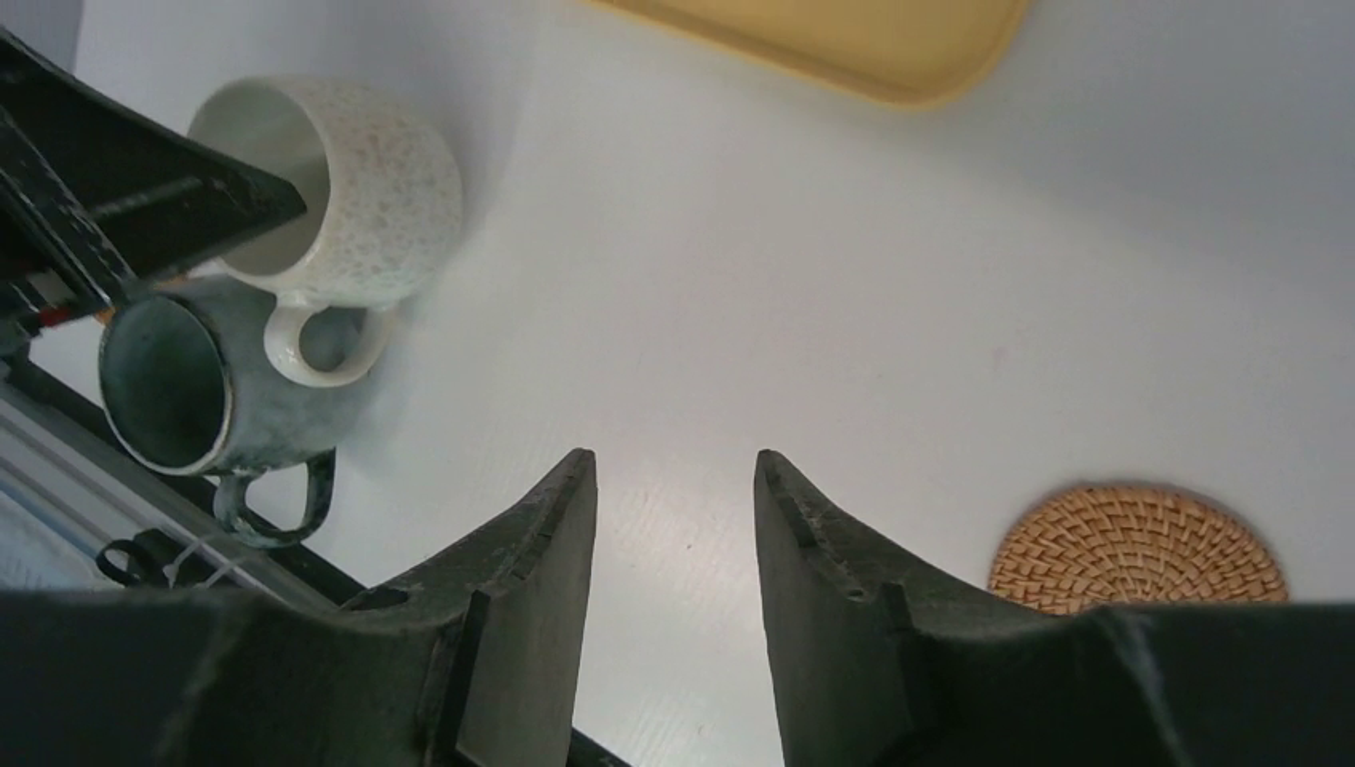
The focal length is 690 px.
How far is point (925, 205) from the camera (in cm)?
26.7
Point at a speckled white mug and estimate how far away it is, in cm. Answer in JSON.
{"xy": [392, 151], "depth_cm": 27.0}
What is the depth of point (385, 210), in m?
0.269
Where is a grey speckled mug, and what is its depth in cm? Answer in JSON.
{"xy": [186, 360], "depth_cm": 33.5}
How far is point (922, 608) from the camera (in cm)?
7.0
